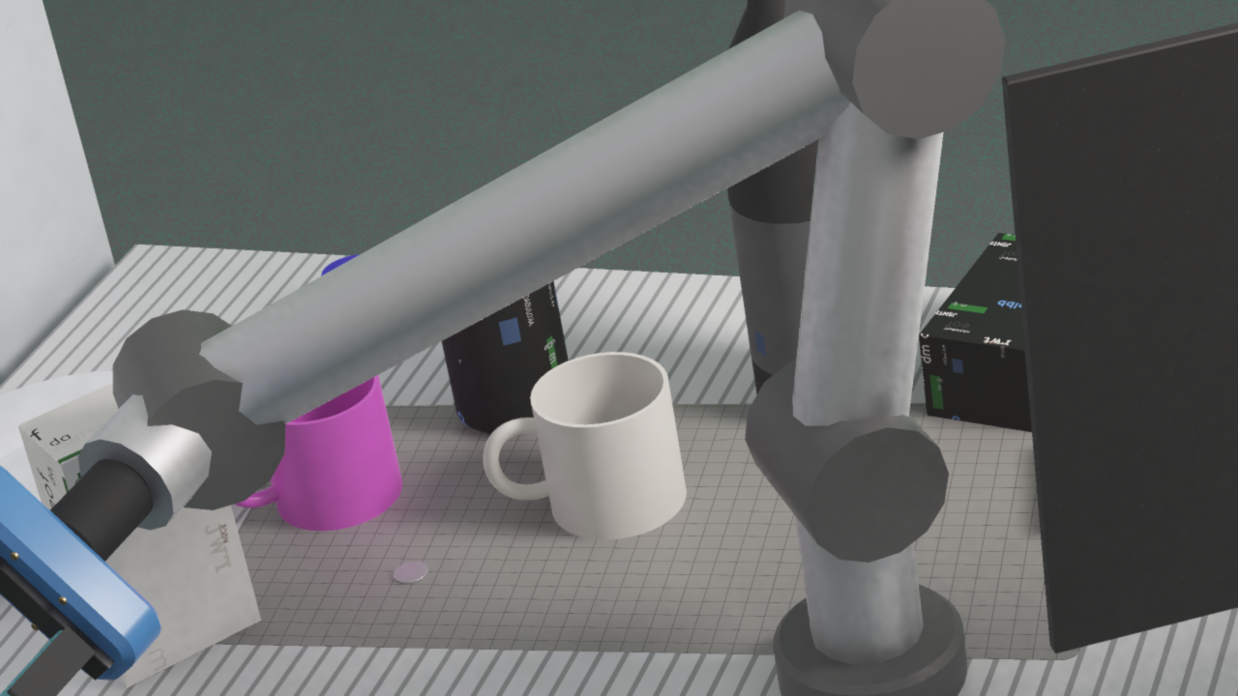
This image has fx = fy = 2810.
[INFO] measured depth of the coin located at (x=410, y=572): 5.7 feet
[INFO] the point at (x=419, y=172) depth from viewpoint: 11.8 feet
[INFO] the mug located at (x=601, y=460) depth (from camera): 5.7 feet
